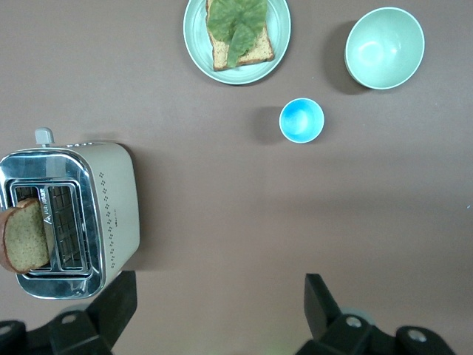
- Figure out whether the bread slice at (24, 244) lies left or right of the hand.
- Left.
- Approach-axis distance from fingertips to the bread slice at (24, 244), please.
- 10.0 in.
- How far must the fingertips go to be at the toaster at (83, 184)?
- 14.0 in.
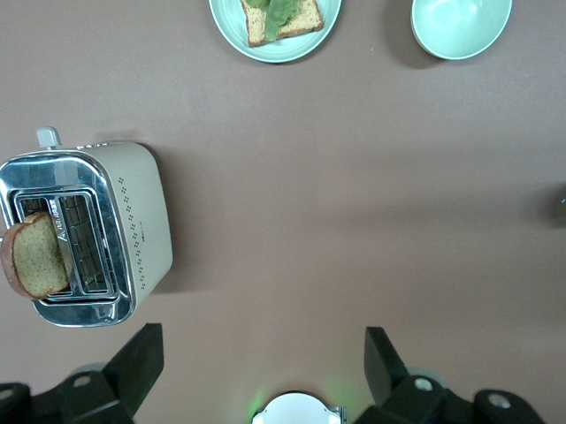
- Figure out whether the toaster at (99, 190) lies left or right of the hand.
- Left.
- Approach-axis distance from fingertips to the toaster at (99, 190), please.
- 10.9 in.
- How far must the fingertips go to be at the bread slice at (30, 252)?
- 15.8 in.
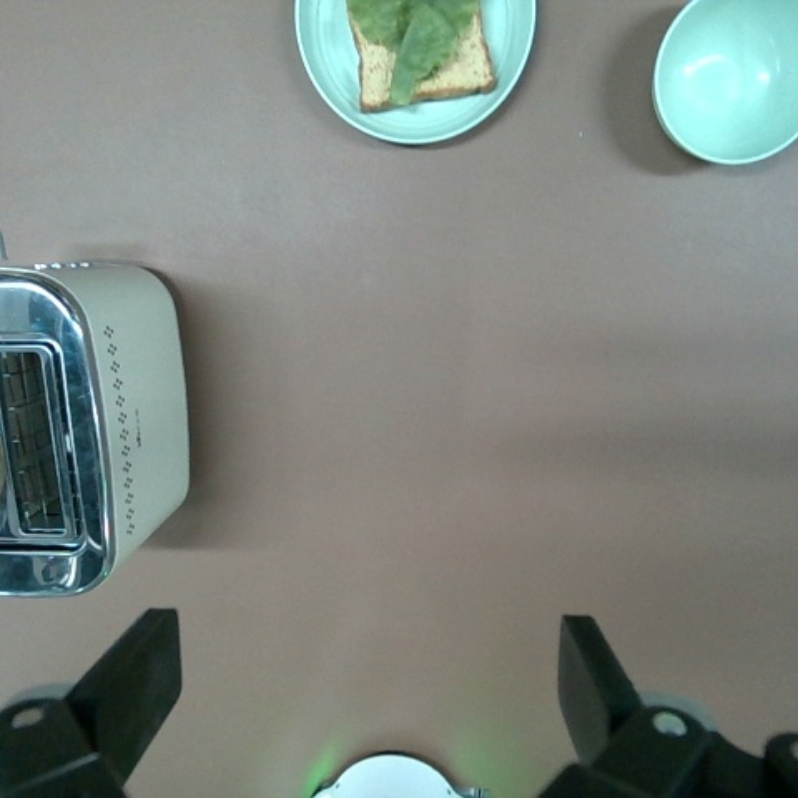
- Figure out whether the toaster at (67, 348) lies left or right of the hand.
- Left.
- Approach-axis distance from fingertips to the toaster at (67, 348), please.
- 11.5 in.
